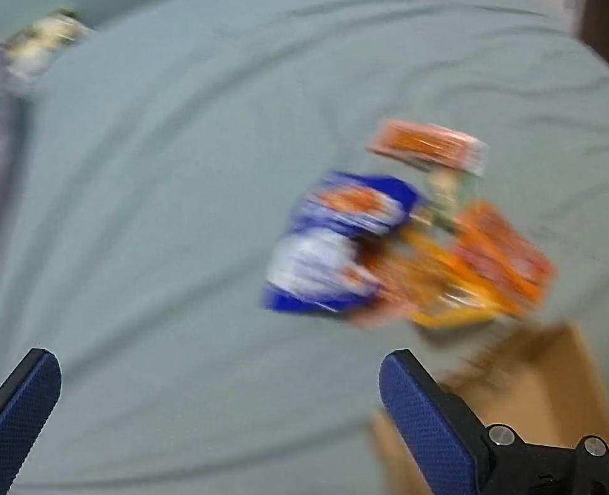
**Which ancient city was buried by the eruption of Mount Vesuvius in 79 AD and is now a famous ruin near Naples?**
The city was Pompeii.

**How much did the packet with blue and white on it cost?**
The photo doesn't show what the packet cost, so I can't tell.

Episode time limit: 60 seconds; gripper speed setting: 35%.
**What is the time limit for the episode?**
60 seconds

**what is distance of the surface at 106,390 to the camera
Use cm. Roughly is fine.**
32

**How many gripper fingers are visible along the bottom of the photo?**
Two gripper fingers are visible.

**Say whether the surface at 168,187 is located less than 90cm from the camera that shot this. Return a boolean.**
True

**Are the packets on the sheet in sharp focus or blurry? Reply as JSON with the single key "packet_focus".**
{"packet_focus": "blurry"}

